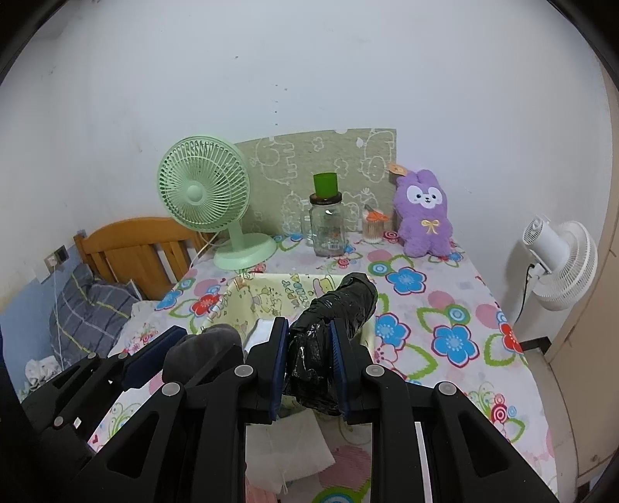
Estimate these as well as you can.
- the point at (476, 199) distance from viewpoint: 542 millimeters
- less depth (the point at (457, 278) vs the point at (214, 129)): The point at (457, 278)
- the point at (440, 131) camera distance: 472 millimeters
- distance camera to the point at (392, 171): 532 millimeters
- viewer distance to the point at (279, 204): 653 millimeters
